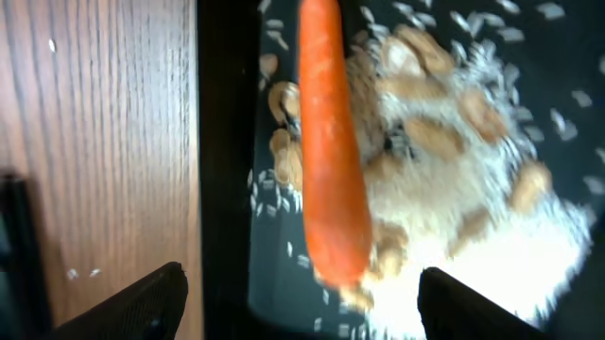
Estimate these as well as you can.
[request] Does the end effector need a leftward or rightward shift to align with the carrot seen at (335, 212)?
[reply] right
